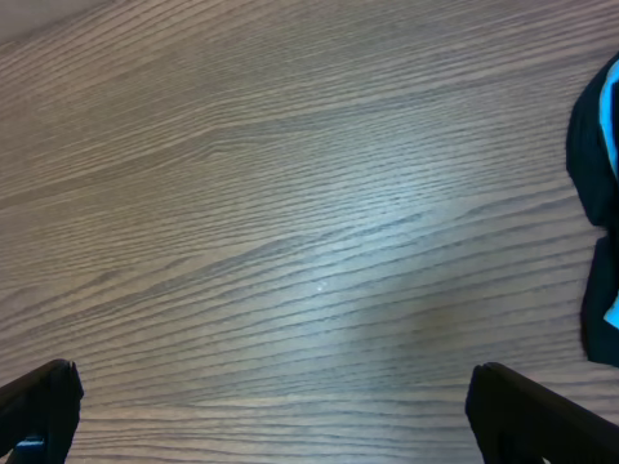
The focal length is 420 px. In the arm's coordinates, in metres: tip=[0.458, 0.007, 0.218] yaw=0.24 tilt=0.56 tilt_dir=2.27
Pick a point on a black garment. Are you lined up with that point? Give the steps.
Black garment: pixel (587, 142)
Where the gripper would land: (355, 296)
Error right in the picture: about 0.150 m
Error up in the picture: about 0.103 m
Picture right, in the arm's axes = (cos(yaw), sin(yaw)) = (cos(0.24), sin(0.24)) = (0.971, 0.238)
Picture up, in the arm's axes = (-sin(yaw), cos(yaw)) = (-0.238, 0.971)
Move = error right * picture right + error up * picture up = 0.150 * (0.971, 0.238) + 0.103 * (-0.238, 0.971) = (0.121, 0.136) m
Goal = tip + move = (0.458, 0.007) + (0.121, 0.136) = (0.579, 0.143) m
Distance to move = sqrt(0.121^2 + 0.136^2) = 0.182 m
Lined up (within 0.02 m)? 0.182 >= 0.02, so no
